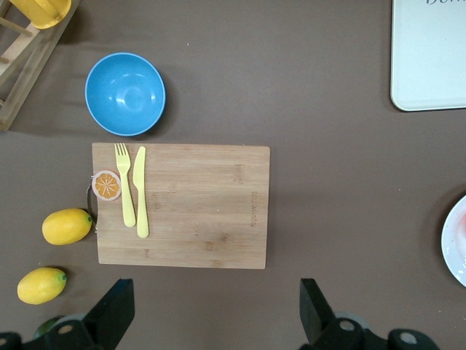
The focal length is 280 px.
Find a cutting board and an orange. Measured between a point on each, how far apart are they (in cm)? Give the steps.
Cutting board: at (207, 189), depth ≈ 52.6 cm
Orange: at (105, 181), depth ≈ 52.5 cm
Offset in the image plane ≈ 19.1 cm
Depth offset = 52.6 − 52.5 = 0.1 cm
Straight-line distance = √(offset in the image plane² + depth offset²) = √(19.1² + 0.1²) = 19.1 cm
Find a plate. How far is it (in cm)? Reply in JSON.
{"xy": [453, 232], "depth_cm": 52.6}
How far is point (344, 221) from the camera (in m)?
0.543
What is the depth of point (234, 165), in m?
0.518
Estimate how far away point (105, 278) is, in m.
0.571
